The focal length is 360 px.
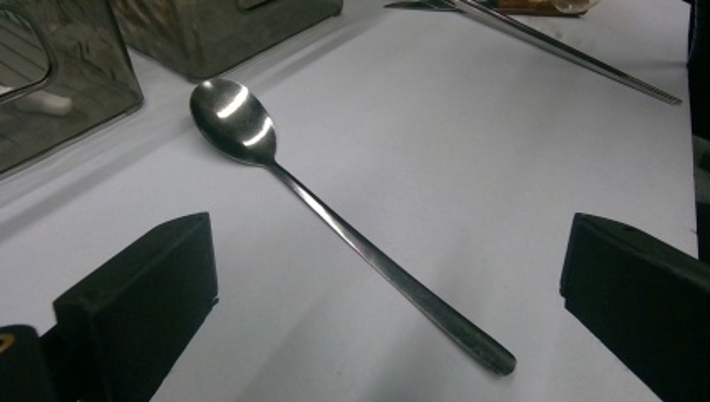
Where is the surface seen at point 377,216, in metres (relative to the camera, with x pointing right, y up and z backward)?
(0.010, -0.007, -0.168)

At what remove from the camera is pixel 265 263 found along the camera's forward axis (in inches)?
5.74

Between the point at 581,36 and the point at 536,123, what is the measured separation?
166mm

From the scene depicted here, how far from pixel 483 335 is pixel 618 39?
0.346m

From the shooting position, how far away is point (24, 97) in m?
0.146

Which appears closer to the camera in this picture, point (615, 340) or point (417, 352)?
point (615, 340)

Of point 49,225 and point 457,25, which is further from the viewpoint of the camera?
point 457,25

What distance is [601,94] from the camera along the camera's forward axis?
0.876 feet

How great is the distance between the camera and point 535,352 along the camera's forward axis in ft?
0.450

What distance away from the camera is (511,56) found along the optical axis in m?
0.288

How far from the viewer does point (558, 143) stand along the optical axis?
0.729 feet

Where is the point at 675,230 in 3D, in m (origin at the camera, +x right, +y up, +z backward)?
(0.167, -0.015, -0.188)

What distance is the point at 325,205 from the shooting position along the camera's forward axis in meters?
0.168

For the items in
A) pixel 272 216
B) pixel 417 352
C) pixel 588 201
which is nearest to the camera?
pixel 417 352

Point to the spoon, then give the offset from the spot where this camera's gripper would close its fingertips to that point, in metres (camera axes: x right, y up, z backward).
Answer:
(335, 218), offset (-0.018, 0.000, -0.051)

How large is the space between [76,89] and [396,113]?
0.528 feet

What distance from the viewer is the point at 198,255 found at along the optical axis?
0.077 m

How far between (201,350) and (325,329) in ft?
0.140
